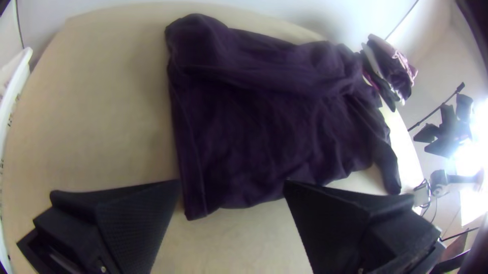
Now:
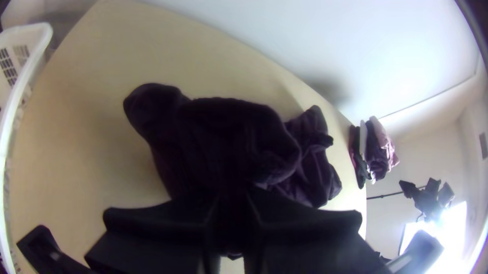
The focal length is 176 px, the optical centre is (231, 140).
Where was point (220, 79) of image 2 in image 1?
hidden
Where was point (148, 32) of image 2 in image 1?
[112, 20]
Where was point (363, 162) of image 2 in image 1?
[383, 81]
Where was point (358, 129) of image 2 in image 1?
[363, 51]
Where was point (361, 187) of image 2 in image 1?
[393, 110]
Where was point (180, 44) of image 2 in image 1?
[142, 17]
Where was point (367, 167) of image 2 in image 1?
[390, 85]
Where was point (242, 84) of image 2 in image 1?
hidden
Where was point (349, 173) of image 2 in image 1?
hidden
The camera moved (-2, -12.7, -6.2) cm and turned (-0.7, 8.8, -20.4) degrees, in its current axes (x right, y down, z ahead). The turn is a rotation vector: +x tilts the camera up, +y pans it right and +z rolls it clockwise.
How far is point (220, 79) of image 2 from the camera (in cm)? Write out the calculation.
Same point in image 1: hidden, so can't triangulate
Estimated depth ≈ 33.0 cm
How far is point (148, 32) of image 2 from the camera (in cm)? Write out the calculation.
Same point in image 1: (112, 20)
Lens distortion: too large to triangulate
Estimated depth ≈ 26.5 cm
